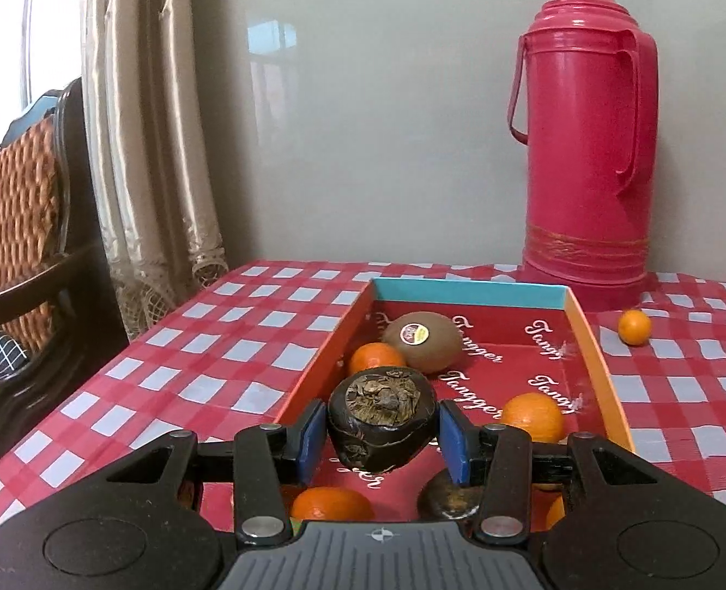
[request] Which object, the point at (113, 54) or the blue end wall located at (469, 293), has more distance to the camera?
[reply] the point at (113, 54)
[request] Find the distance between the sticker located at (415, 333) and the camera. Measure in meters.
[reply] 0.287 m
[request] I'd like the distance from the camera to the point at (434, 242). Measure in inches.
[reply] 22.2 in
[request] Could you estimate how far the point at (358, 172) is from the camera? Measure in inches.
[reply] 22.1 in
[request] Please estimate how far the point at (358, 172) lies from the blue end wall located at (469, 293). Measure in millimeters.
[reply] 306 mm
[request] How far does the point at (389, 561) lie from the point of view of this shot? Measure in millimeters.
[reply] 51 mm
